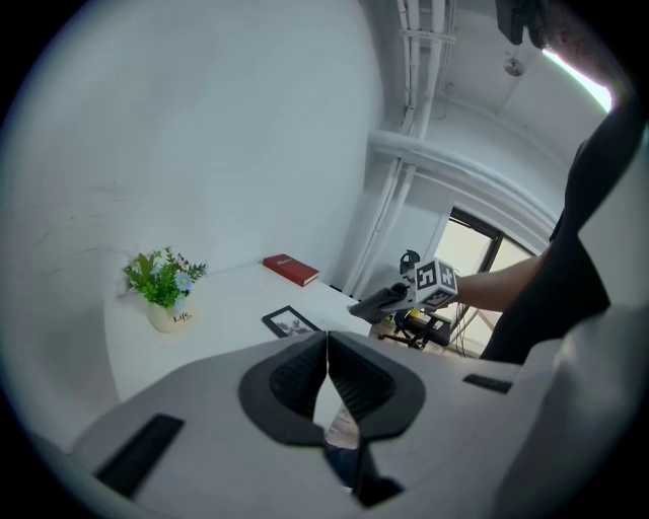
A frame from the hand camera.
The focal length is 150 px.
Q: closer one? the surface at [338, 381] / the surface at [329, 215]
A: The surface at [338, 381]
Q: closer one? the surface at [275, 326] / the surface at [389, 242]
A: The surface at [275, 326]
Q: closer one? the surface at [381, 235] / the surface at [275, 282]
A: The surface at [275, 282]
